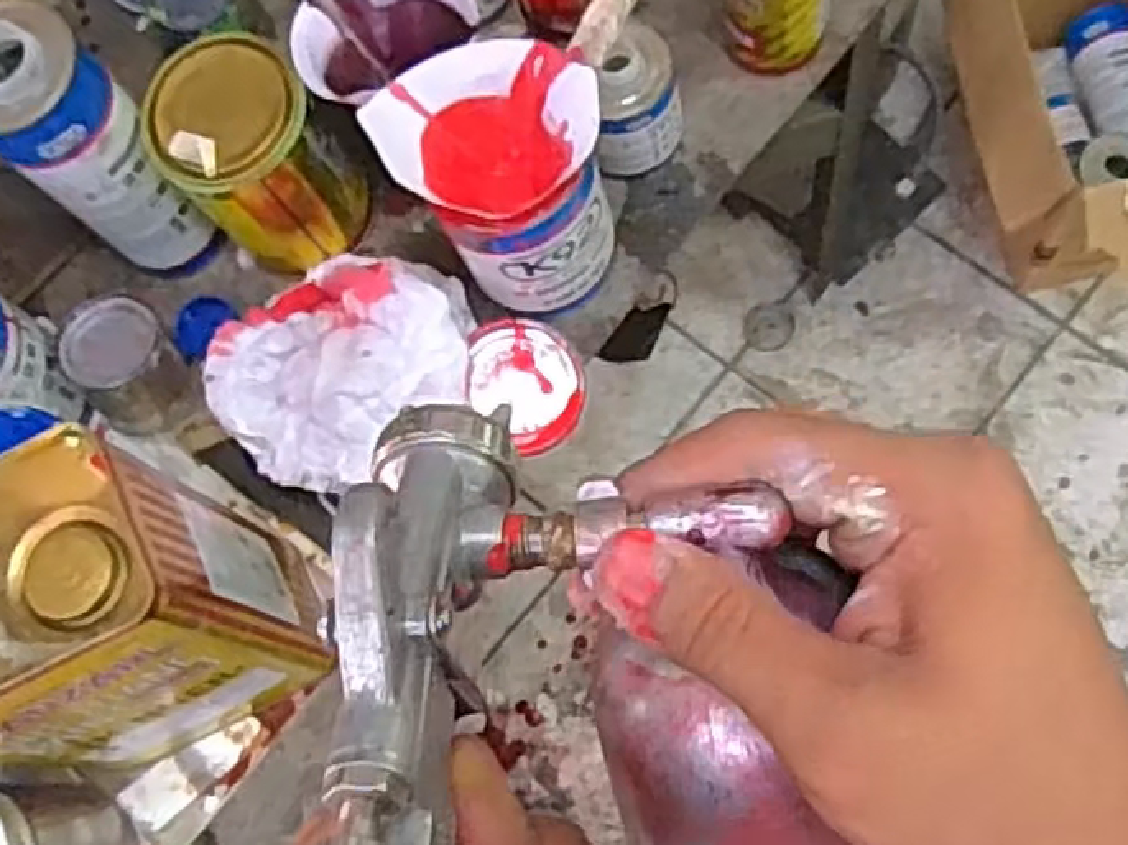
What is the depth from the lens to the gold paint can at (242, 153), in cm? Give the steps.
Edges: (178, 49), (319, 265)
True size across the view ≈ 17.4 cm
Size in pixels = sqrt((319 - 178)^2 + (265 - 49)^2) = 258 px
Focal length ≈ 1120 px
Distance = focal length * true size / size in pixels = 1120 * 17.4 / 258 = 75.5 cm
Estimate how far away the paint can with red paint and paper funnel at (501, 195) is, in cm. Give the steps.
Edges: (516, 39), (516, 315)
True size across the view ≈ 17.3 cm
Size in pixels = 315 - 39 = 276 px
Distance = focal length * true size / size in pixels = 1120 * 17.3 / 276 = 70.2 cm
